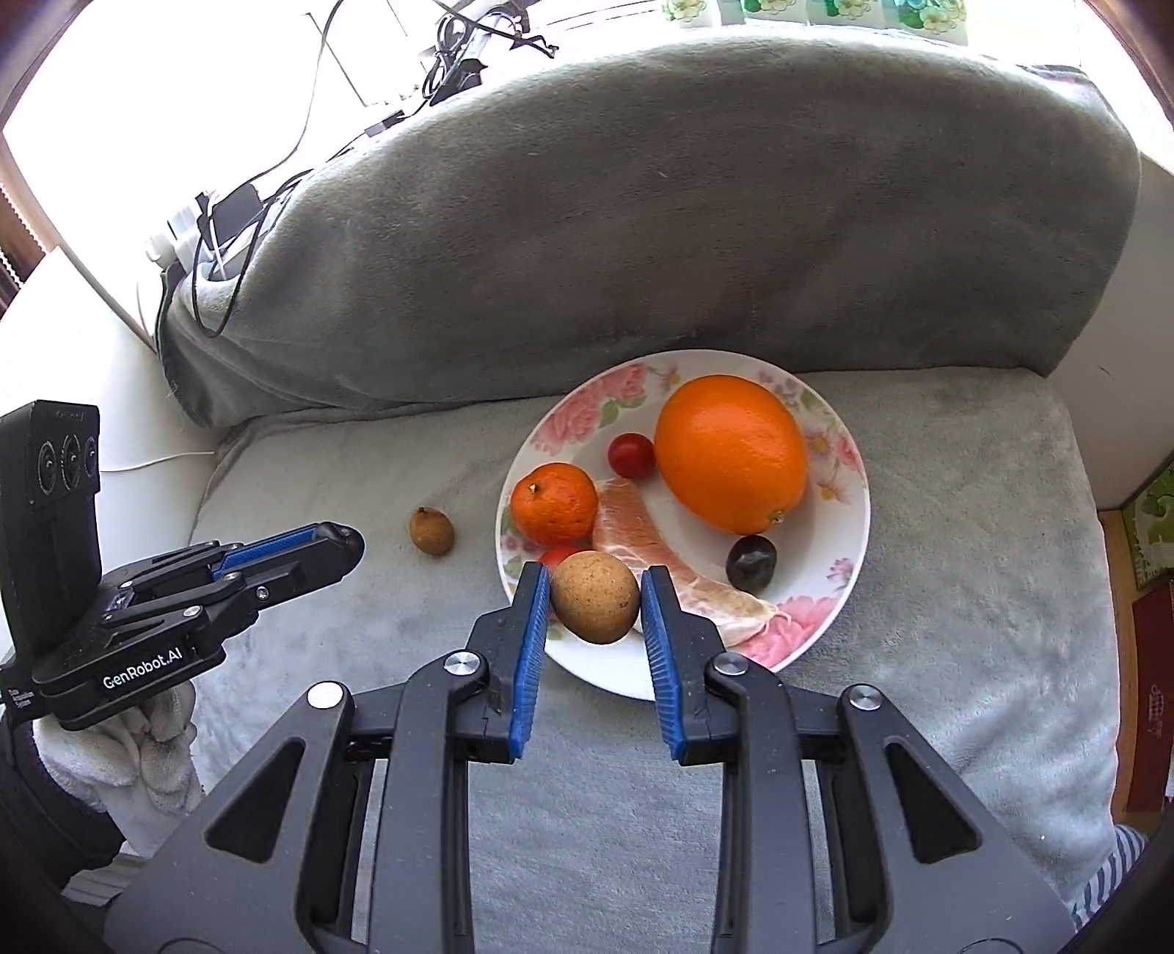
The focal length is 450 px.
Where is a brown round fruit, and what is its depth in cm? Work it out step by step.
Pixel: (593, 588)
Endpoints: (562, 562), (630, 630)
Size in the image = √((630 - 562)² + (630 - 562)²) = 96 px
Physical size ≈ 2.6 cm
Depth = focal length × physical size / size in the image = 450 × 2.6 / 96 = 12.2 cm
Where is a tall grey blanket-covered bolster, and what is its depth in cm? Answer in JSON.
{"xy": [821, 197], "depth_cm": 15.0}
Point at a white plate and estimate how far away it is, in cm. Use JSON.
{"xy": [821, 541], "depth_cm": 17.9}
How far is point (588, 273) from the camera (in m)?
0.216
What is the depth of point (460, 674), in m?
0.074
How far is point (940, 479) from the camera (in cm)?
18.5
